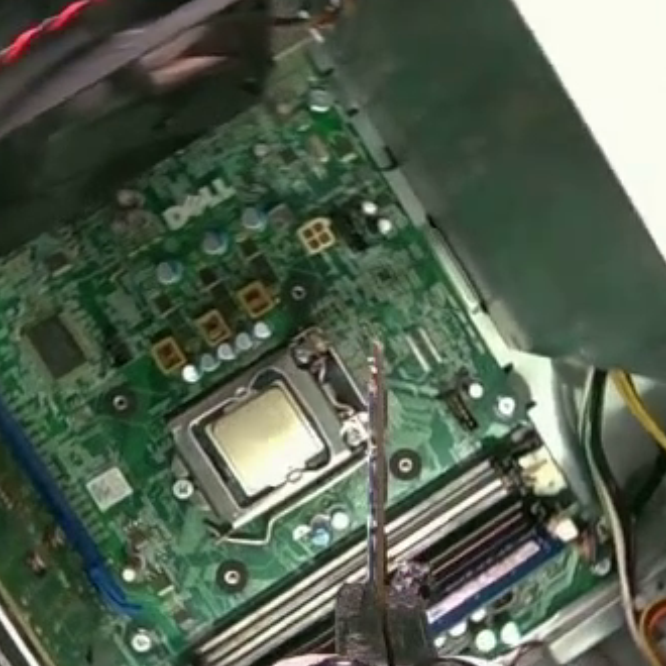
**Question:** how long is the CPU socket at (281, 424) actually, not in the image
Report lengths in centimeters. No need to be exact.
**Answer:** Roughly 7 cm

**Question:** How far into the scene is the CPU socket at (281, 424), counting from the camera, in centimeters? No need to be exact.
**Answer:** Roughly 29 cm

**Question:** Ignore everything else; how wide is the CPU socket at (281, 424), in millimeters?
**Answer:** Roughly 48 mm

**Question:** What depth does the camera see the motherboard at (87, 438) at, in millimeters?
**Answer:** Roughly 286 mm

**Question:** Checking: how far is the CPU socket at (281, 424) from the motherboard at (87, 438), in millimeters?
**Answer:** Roughly 70 mm

